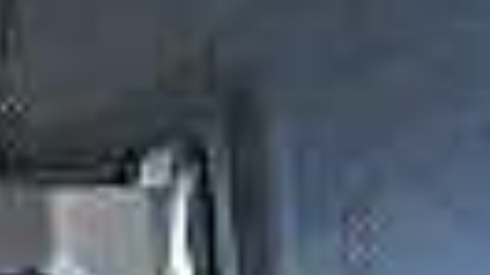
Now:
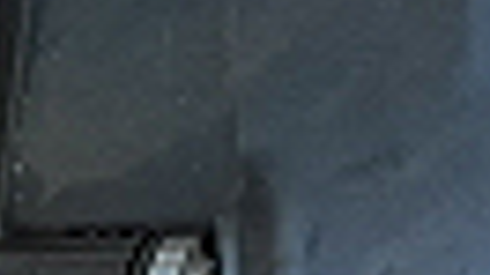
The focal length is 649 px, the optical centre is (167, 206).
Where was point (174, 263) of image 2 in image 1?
[161, 166]
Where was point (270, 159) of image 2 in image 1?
[254, 69]
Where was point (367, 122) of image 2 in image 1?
[347, 23]
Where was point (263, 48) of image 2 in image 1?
out of view
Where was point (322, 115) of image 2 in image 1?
[302, 20]
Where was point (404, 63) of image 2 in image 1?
out of view
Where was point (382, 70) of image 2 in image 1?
out of view
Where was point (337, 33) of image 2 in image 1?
out of view
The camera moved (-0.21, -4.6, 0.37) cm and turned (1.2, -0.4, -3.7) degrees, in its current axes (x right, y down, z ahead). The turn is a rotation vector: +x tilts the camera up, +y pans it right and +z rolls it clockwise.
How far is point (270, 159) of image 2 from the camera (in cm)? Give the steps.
In image 1: (254, 69)
Lens distortion: small
Corrected for the turn = (254, 69) rotated by (-1.2, 0.4, 3.7) degrees = (266, 89)
Disparity in y = 89 - 159 = -70 px
Pixels from centre = 89 - 206 = -117 px
Depth = (focal length × move down - pixels from centre × move ahead) / disparity = (649 × (-4.6) - (-117) × 0.37) / (-70) = (-2985.4 - (-43.29)) / (-70) = -2942.11 / (-70) = 42.0 cm
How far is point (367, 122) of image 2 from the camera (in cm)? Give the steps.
In image 1: (347, 23)
Lens distortion: small
Corrected for the turn = (347, 23) rotated by (-1.2, 0.4, 3.7) degrees = (362, 49)
Disparity in y = 49 - 122 = -73 px
Pixels from centre = 49 - 206 = -157 px
Depth = (focal length × move down - pixels from centre × move ahead) / disparity = (649 × (-4.6) - (-157) × 0.37) / (-73) = (-2985.4 - (-58.09)) / (-73) = -2927.31 / (-73) = 40.1 cm
